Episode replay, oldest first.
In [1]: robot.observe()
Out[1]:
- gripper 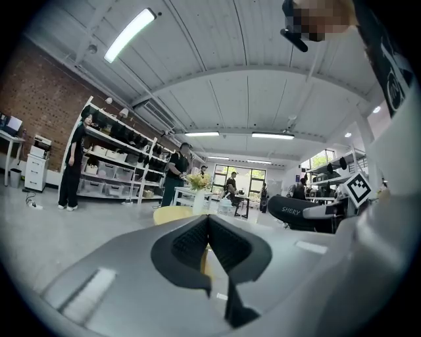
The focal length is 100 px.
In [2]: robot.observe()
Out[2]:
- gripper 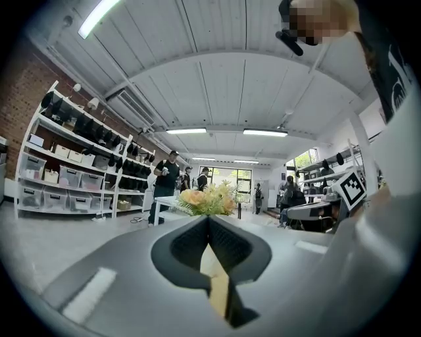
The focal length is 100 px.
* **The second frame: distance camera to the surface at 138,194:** 9.1 feet
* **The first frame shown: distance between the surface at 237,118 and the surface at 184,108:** 5.3 feet
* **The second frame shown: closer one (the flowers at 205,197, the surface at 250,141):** The flowers at 205,197
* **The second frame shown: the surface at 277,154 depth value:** 14.6 feet
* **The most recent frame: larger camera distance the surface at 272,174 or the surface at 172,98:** The surface at 272,174
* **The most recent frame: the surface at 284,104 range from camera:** 5.7 feet
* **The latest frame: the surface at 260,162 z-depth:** 17.8 feet
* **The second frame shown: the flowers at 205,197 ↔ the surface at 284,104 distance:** 9.2 feet
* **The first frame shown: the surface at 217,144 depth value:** 16.1 feet
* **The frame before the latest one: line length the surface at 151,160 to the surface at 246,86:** 10.3 feet
